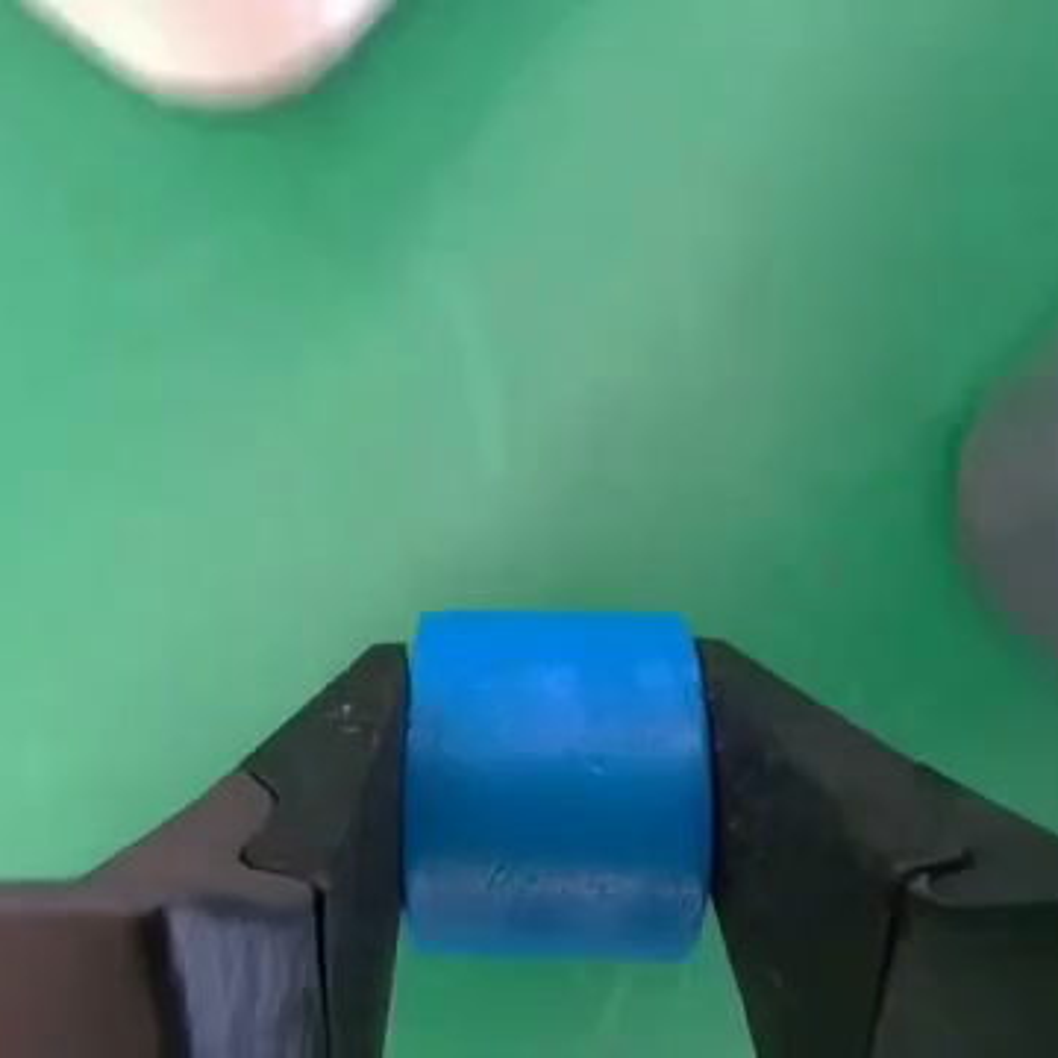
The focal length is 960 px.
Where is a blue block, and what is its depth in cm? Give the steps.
Location: (556, 739)
Edge pixels: (555, 953), (561, 615)
Apparent size = √((561 - 555)² + (953 - 615)²) = 338 px
True size ≈ 3.1 cm
Depth = focal length × true size / apparent size = 960 × 3.1 / 338 = 8.8 cm
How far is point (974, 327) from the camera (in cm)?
13.1
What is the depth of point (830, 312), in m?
0.13
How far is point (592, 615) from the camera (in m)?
0.10
